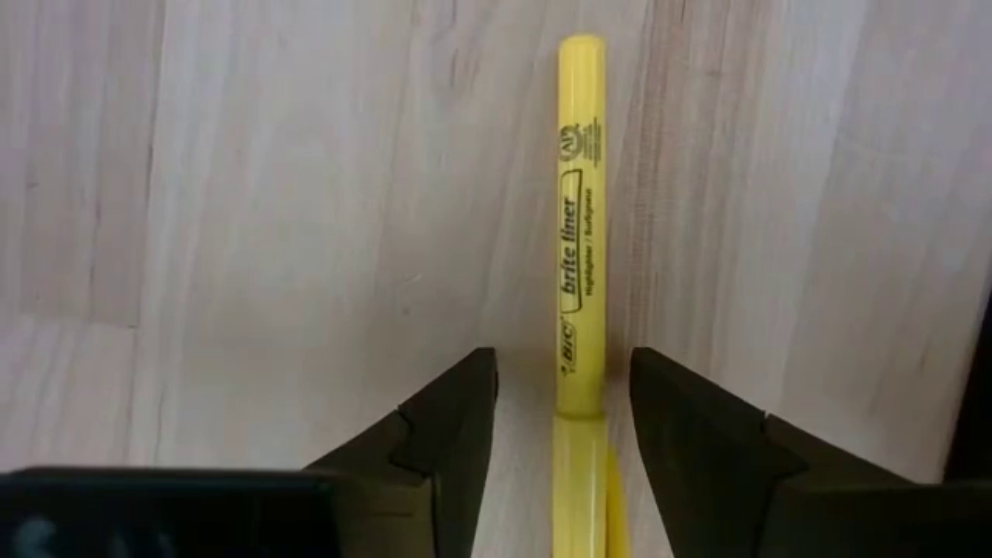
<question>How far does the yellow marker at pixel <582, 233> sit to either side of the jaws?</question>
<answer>Roughly 0.006 metres right for the yellow marker at pixel <582, 233>.</answer>
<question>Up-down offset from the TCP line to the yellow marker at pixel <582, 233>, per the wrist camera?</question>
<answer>Approximately 0.031 metres up.</answer>
